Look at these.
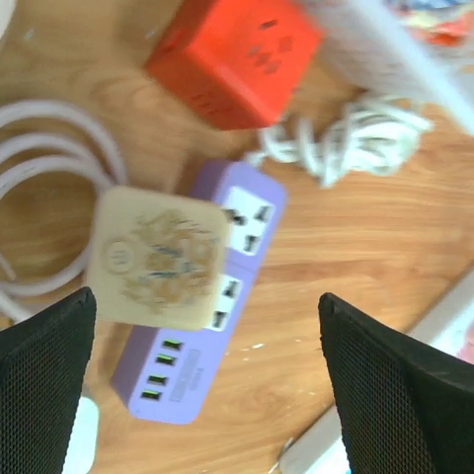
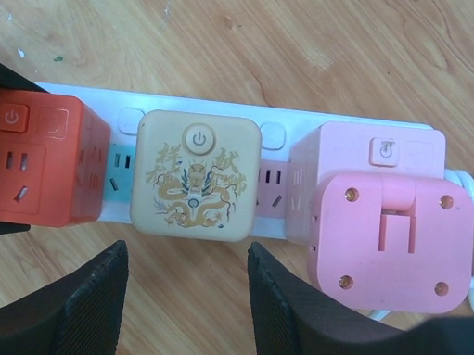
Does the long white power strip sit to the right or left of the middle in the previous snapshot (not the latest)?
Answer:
right
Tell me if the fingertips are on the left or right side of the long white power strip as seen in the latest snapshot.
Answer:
right
